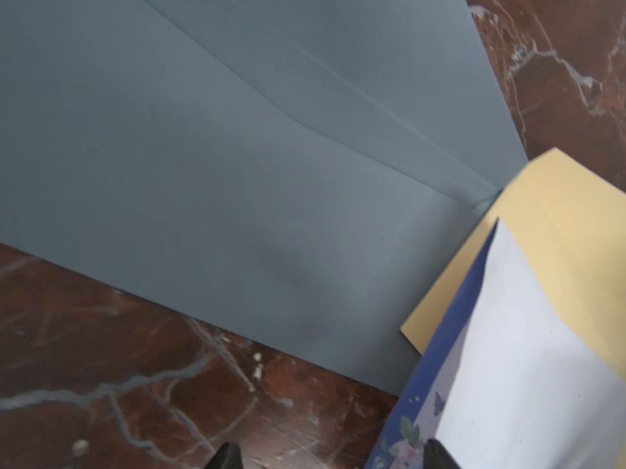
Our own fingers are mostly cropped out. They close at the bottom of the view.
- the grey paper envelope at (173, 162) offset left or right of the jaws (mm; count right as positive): -57
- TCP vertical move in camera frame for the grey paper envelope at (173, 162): up
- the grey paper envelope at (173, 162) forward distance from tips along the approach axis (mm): 57
